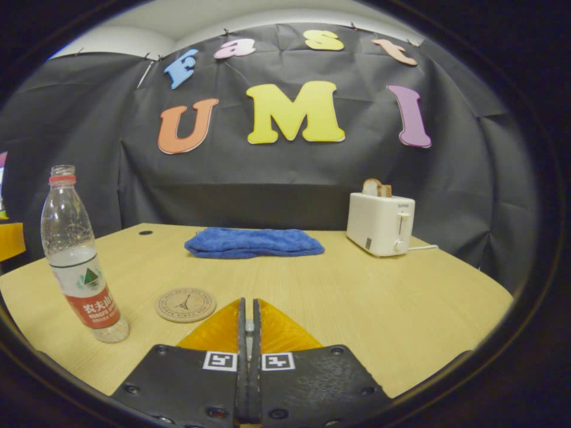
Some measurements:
Question: The round cork coaster at 185,305 is how far from the camera? I need it in cm.
Answer: It's roughly 20.3 centimetres from the lens.

Question: The blue folded towel at 253,242 is how far from the camera? I need it in cm.
Answer: It's roughly 45.9 centimetres from the lens.

Question: The spot at pixel 225,217 is how far from the camera? I need it in cm.
Answer: It's roughly 71.7 centimetres from the lens.

Question: The spot at pixel 313,245 is how far from the camera? I need it in cm.
Answer: It's roughly 47.3 centimetres from the lens.

Question: The spot at pixel 256,281 is how far from the camera? I need it in cm.
Answer: It's roughly 30.9 centimetres from the lens.

Question: The spot at pixel 282,288 is how far from the camera? I need it in cm.
Answer: It's roughly 29.3 centimetres from the lens.

Question: Give me the depth of the spot at pixel 357,157. I need it in cm.
Answer: Roughly 60.5 centimetres from the viewpoint.

